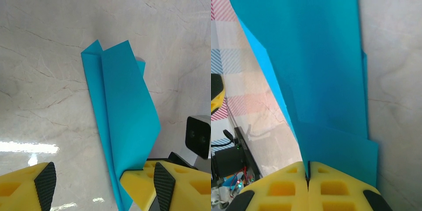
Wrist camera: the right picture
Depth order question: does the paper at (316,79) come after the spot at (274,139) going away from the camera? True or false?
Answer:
false
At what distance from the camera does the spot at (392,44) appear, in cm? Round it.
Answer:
6
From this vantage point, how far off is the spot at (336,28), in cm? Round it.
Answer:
8
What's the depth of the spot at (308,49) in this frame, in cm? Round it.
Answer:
8
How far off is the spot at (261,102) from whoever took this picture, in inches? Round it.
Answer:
9
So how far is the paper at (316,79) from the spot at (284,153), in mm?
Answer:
123
